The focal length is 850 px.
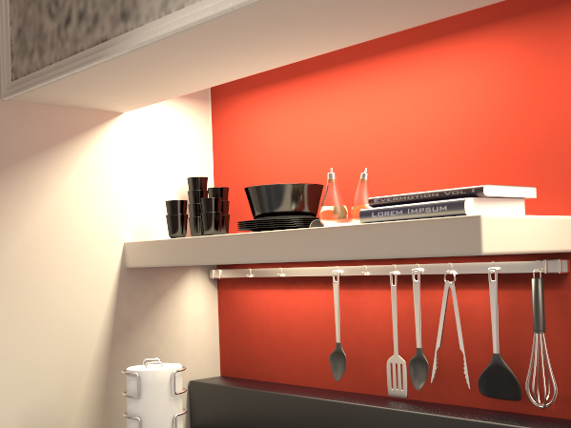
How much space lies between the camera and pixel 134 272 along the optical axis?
108 inches

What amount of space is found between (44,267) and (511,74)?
1.44 m

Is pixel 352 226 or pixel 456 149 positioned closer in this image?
pixel 352 226

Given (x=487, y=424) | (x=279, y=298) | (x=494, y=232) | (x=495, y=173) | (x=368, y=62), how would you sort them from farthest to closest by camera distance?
(x=279, y=298)
(x=368, y=62)
(x=495, y=173)
(x=487, y=424)
(x=494, y=232)

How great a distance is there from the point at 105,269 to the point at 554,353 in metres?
1.39

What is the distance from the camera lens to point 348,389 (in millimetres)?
2488

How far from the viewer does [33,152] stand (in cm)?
254

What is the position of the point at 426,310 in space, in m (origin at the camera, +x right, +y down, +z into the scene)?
(0.38, 0.26, 2.28)

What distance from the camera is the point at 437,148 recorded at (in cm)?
226

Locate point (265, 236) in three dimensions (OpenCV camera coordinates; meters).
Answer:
(-0.05, 0.06, 2.21)

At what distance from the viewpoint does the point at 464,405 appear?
218 centimetres

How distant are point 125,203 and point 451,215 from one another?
4.15 feet

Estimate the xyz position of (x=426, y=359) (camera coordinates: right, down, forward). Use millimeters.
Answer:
(372, 384, 2215)

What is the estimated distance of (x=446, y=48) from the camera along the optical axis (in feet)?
7.36

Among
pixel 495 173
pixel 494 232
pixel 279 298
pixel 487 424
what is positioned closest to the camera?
pixel 494 232

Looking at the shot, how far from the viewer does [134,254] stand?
8.78 ft

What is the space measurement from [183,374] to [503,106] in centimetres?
141

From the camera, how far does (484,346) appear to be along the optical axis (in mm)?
2138

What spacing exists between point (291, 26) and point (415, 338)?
0.95 meters

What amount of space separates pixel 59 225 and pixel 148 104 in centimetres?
46

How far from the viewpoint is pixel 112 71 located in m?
2.17

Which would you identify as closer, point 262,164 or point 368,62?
point 368,62

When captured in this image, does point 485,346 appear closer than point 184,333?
Yes
